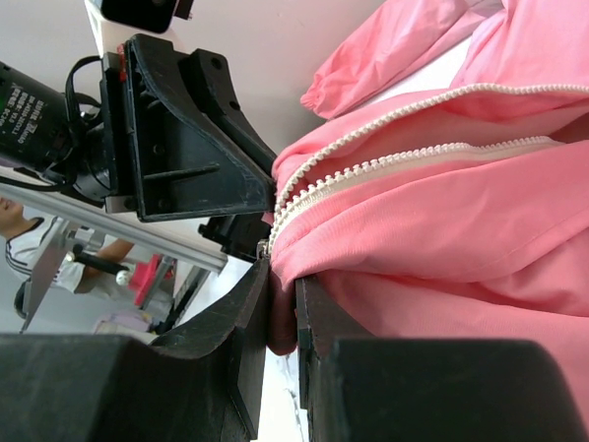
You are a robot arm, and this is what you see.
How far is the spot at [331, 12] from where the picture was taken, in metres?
0.665 metres

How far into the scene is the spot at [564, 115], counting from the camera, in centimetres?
17.6 centimetres

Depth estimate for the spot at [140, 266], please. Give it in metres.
1.332 metres

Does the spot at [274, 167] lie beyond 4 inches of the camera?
yes

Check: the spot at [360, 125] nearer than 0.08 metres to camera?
no

